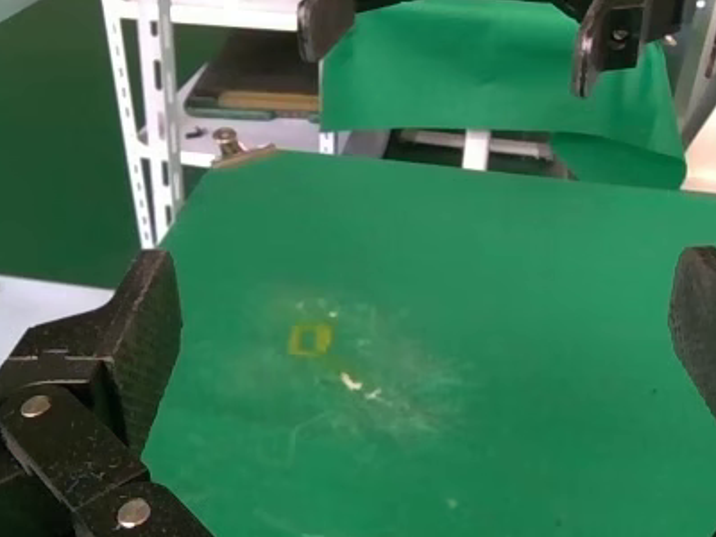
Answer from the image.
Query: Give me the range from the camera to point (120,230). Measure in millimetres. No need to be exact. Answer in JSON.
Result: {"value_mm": 1997}
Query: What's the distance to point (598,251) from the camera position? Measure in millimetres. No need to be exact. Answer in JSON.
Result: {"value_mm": 705}
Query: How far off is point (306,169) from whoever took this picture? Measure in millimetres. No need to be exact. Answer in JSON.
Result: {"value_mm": 795}
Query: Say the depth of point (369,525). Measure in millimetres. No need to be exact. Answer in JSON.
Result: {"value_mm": 472}
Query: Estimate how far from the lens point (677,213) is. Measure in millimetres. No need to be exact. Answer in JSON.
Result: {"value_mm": 761}
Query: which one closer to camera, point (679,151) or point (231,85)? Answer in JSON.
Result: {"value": "point (679,151)"}
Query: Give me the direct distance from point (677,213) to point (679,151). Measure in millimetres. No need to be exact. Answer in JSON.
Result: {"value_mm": 558}
